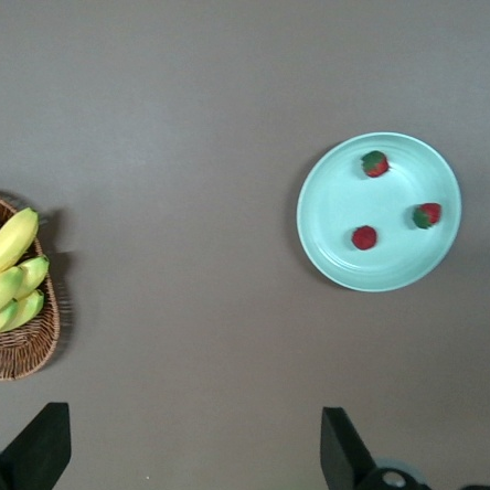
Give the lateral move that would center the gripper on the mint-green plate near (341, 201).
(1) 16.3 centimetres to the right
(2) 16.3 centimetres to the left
1

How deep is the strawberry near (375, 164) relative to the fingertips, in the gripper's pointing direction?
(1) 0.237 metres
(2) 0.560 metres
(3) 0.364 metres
3

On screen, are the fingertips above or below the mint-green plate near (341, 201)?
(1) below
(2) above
1

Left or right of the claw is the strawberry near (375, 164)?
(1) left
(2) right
2

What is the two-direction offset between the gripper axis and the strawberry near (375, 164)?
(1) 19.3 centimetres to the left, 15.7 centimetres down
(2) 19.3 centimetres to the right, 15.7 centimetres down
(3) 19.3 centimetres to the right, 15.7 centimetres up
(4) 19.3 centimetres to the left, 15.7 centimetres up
3

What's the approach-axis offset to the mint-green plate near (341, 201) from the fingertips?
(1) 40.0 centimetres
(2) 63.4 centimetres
1

